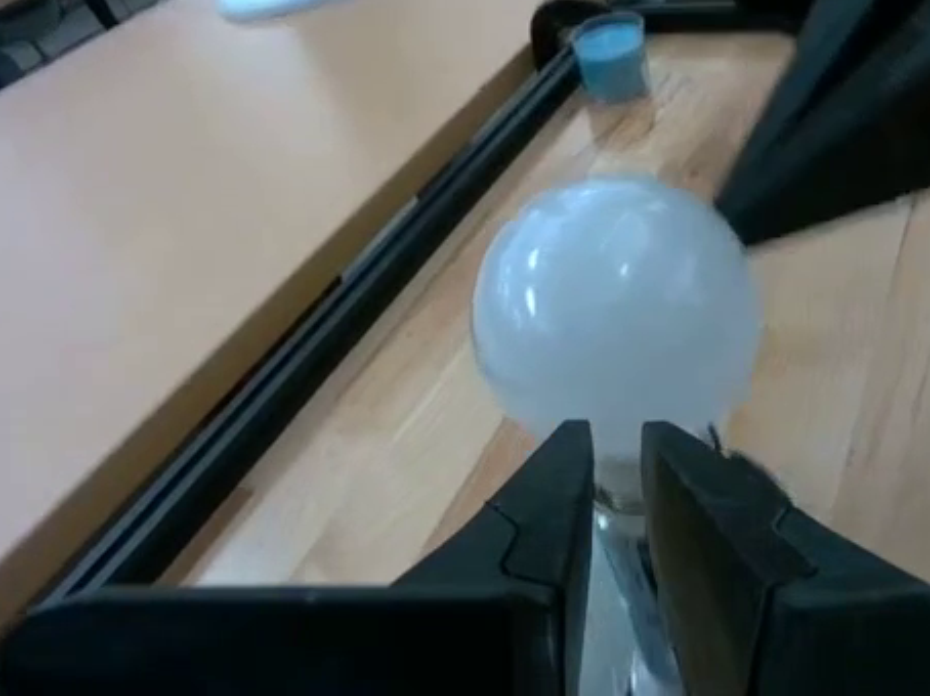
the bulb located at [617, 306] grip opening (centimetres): 6
